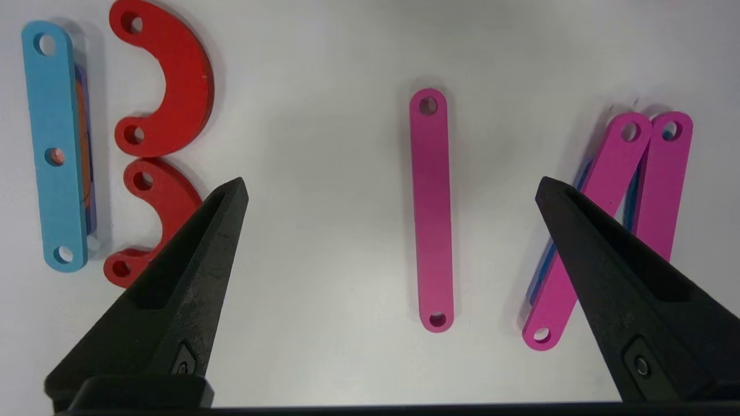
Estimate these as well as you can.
Prompt: need width of the pink bar at <428, 106>
Answer in millimetres.
Response: approx. 18 millimetres

Prompt: Estimate the camera's range to the pink bar at <428, 106>. Answer in millimetres.
Response: approx. 183 millimetres

Prompt: Measure the pink bar at <428, 106> for me, longest side. Answer in millimetres.
Response: approx. 128 millimetres

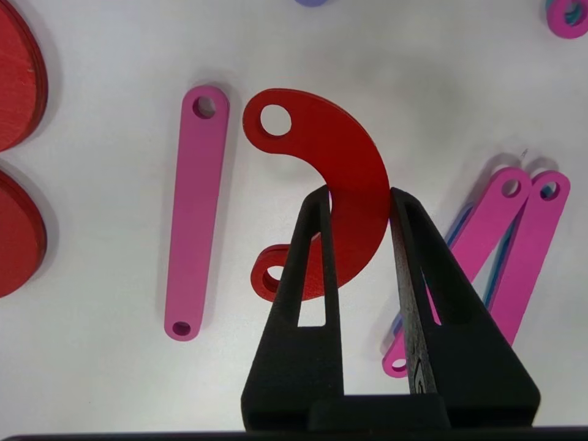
Prompt: need width of the long pink bar at <204, 127>
Answer in millimetres.
Response: approx. 19 millimetres

Prompt: Estimate the camera's range to the long pink bar at <204, 127>. Answer in millimetres.
Response: approx. 162 millimetres

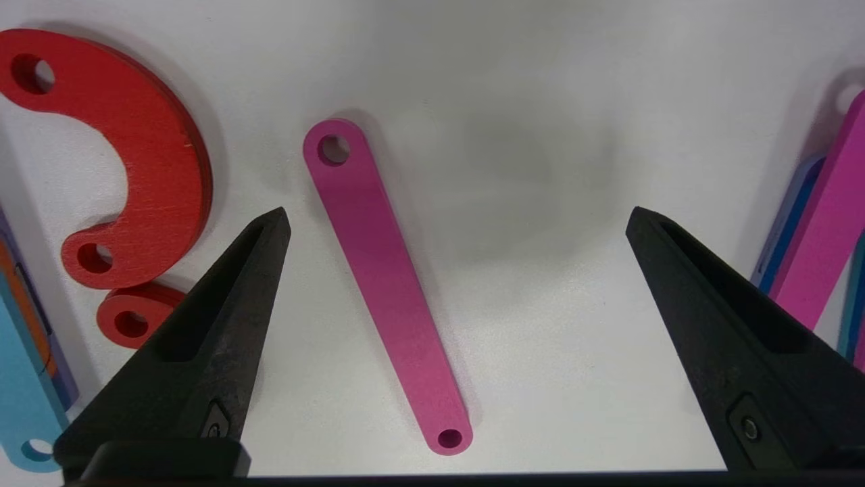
Prompt: Estimate the camera's range to the long pink bar at <349, 187>. Answer in millimetres.
Response: approx. 128 millimetres

